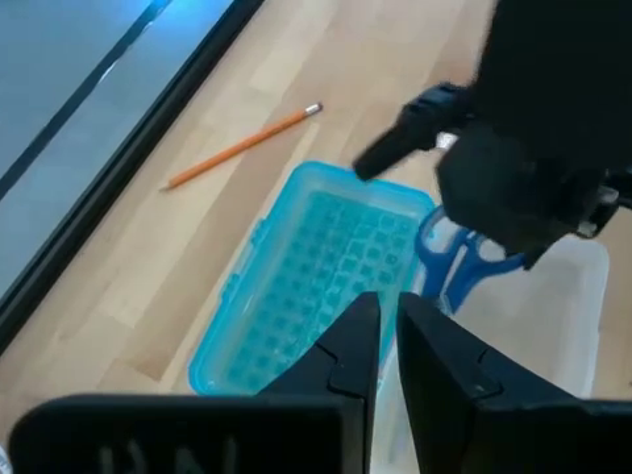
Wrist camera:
From the end effector fingertips to the scissors it is 0.180 m.
